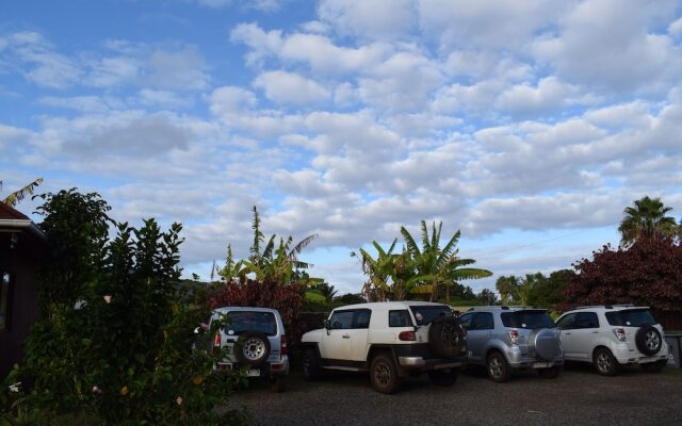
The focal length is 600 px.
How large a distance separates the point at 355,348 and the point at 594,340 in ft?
21.6

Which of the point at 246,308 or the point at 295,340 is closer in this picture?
the point at 246,308

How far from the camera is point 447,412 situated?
10594 mm

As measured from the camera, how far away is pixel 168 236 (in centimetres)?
551

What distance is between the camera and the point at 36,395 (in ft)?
15.3

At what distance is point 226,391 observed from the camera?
5.34 m

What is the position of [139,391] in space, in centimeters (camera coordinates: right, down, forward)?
(-162, 143, 480)

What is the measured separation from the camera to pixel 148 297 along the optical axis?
17.3 ft

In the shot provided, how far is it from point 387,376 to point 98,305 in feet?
28.2

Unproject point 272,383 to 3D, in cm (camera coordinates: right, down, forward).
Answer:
(-153, 381, 1335)

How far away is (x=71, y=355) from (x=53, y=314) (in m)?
0.57

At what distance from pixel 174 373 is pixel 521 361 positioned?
10.9m

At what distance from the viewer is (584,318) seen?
16156mm

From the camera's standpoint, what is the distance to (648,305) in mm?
20797

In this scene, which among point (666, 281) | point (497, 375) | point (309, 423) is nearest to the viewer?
point (309, 423)

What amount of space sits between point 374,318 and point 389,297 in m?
10.6

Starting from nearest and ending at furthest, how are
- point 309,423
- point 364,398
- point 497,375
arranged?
point 309,423 → point 364,398 → point 497,375

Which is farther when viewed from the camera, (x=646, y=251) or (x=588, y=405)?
(x=646, y=251)

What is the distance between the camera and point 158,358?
519 centimetres

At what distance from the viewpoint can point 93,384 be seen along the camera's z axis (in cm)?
497

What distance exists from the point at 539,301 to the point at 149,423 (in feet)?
159

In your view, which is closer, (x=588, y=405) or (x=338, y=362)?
(x=588, y=405)

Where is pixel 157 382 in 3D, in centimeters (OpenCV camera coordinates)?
(-150, 138, 488)
